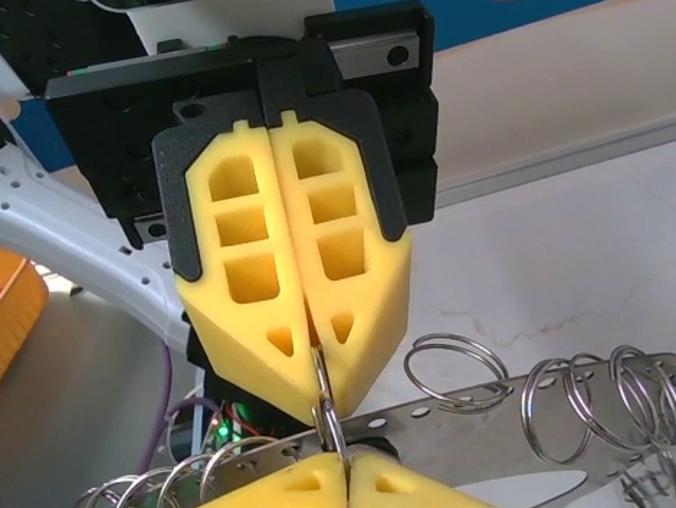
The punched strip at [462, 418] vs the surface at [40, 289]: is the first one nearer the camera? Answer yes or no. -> yes
